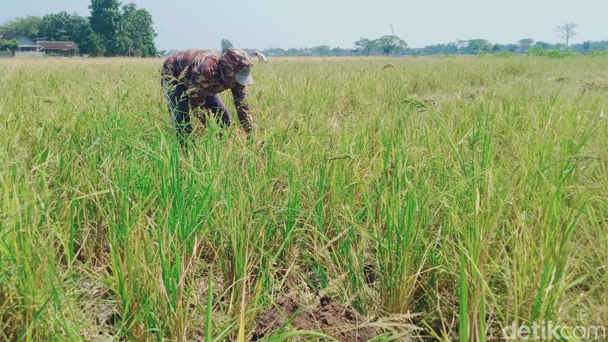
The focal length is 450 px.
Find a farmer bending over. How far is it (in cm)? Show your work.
Pixel: (205, 86)
Opposite edges: (165, 96), (250, 75)
Size in the image = √((250 - 165)² + (96 - 75)²) = 88 px
True size ≈ 78.7 cm
Distance from the camera = focal length · true size / size in the image = 450 · 78.7 / 88 = 402.4 cm
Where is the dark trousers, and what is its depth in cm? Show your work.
Pixel: (184, 110)
Opposite edges: (169, 107), (229, 116)
Size in the image = √((229 - 169)² + (116 - 107)²) = 61 px
True size ≈ 55.9 cm
Distance from the camera = focal length · true size / size in the image = 450 · 55.9 / 61 = 412.4 cm
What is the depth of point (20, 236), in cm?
174.6
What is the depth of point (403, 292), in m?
1.976
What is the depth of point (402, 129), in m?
2.838
